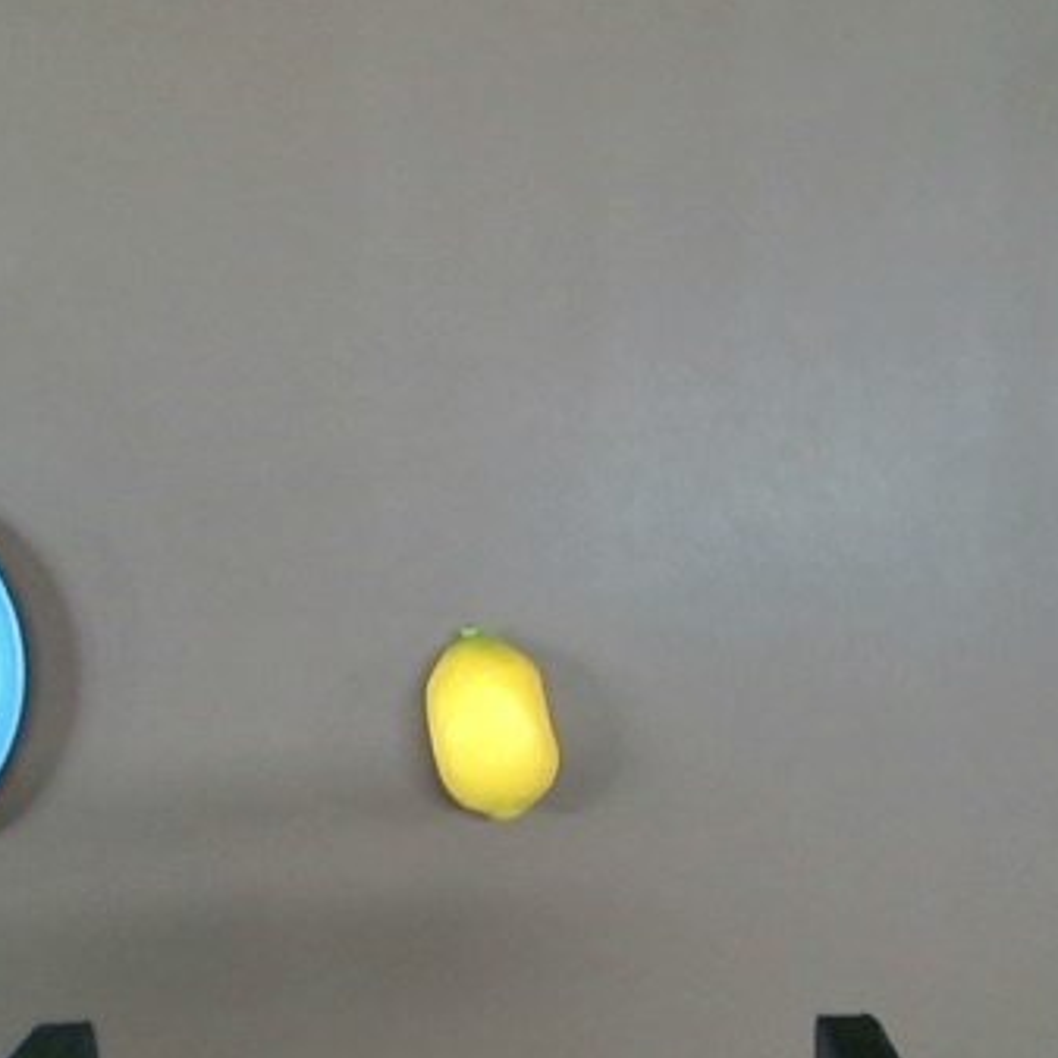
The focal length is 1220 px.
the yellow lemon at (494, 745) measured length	9 centimeters.
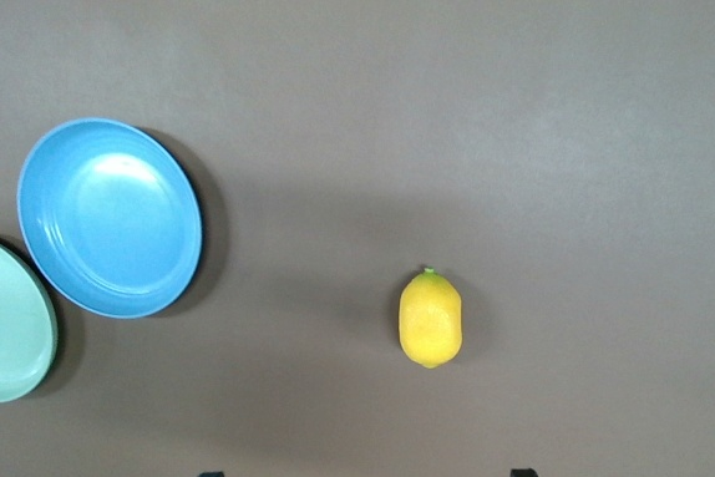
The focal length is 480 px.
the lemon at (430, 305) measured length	9 centimeters.
